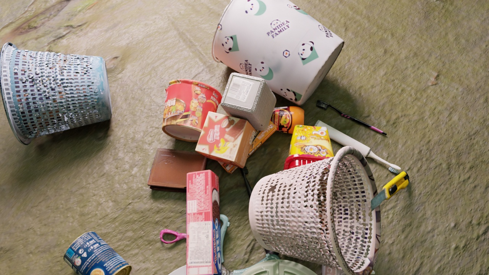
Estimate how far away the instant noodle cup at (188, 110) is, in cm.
82.1
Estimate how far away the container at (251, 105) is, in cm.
75.9
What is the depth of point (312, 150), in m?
0.725
